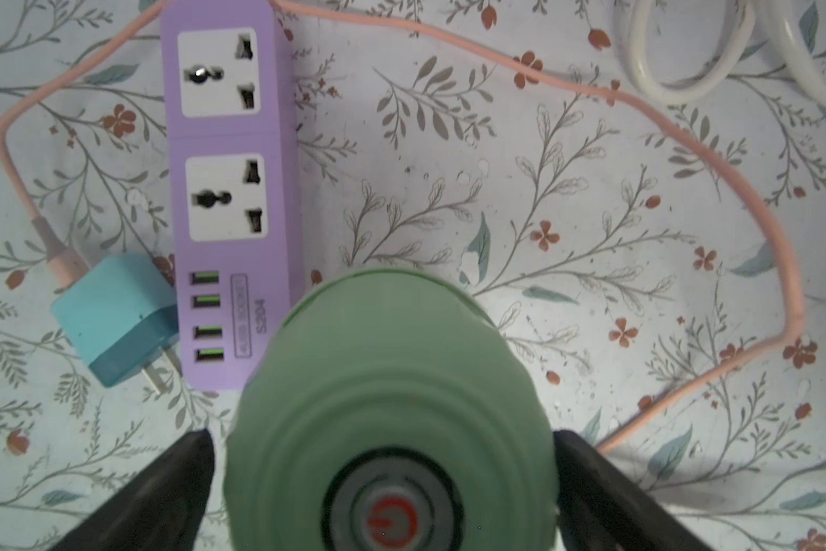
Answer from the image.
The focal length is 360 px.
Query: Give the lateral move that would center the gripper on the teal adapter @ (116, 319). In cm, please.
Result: 11.9cm to the left to line up with the teal adapter @ (116, 319).
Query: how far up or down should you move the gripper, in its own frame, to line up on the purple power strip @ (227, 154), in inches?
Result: In the gripper's frame, the vertical correction needed to align with the purple power strip @ (227, 154) is 2.1in up.
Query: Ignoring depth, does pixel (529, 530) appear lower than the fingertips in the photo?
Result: Yep.
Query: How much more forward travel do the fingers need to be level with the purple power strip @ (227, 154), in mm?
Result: Approximately 87mm.
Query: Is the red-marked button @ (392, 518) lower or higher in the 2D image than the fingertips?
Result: The red-marked button @ (392, 518) is lower in the 2D image.
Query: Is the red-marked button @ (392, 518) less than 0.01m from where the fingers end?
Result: Nope.
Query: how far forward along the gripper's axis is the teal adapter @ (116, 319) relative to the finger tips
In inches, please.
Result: 2.6in or so.
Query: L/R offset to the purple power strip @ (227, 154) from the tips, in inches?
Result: My estimate is 2.6in to the left.
